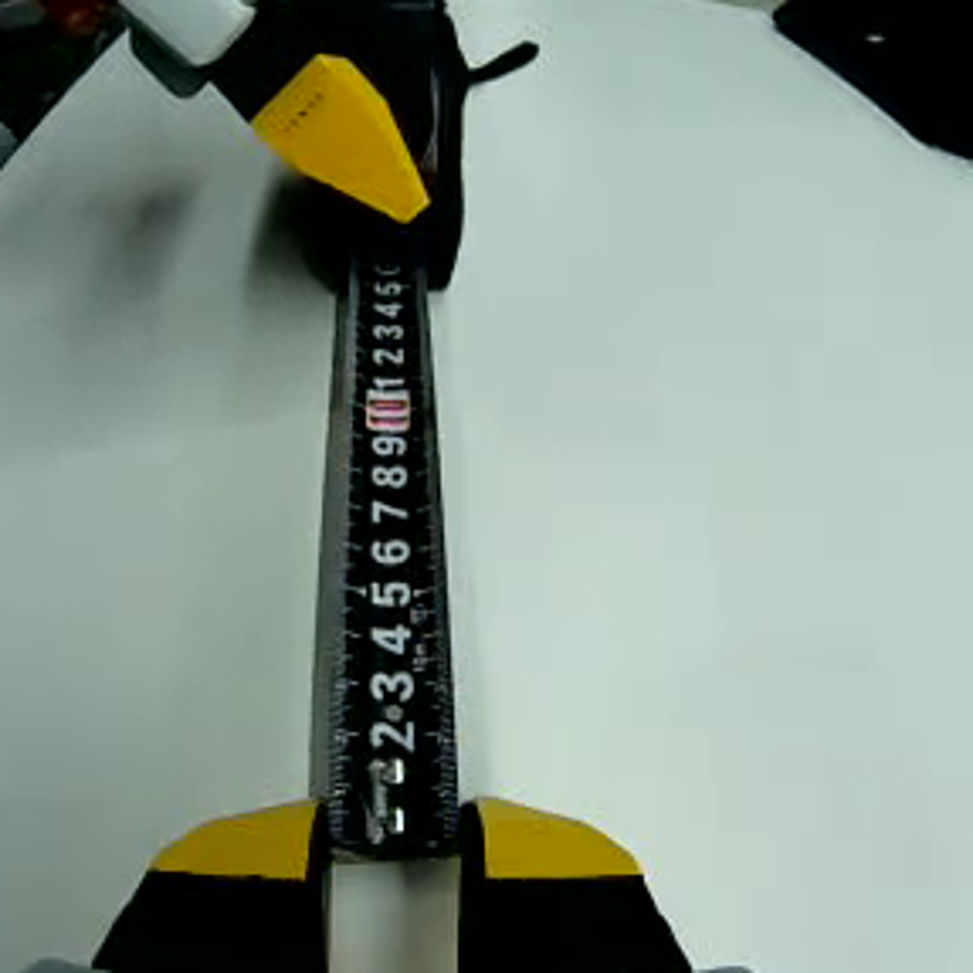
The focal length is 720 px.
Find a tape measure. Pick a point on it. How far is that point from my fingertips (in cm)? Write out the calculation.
Where the fingertips would meet: at (419, 775), depth ≈ 12.5 cm
Tape measure: at (384, 781), depth ≈ 11.3 cm
Ahead = object depth − fingertip depth = 11.3 − 12.5 = -1.2 cm
Right of the fingertips ≈ -0.6 cm
Down from the fingertips ≈ -0.5 cm
Total distance = √(ahead² + right² + down²) = √((-1.2)² + (-0.6)² + (-0.5)²) = 1.4 cm
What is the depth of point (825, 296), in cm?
23.0
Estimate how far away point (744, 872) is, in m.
0.116
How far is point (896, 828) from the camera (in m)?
0.117
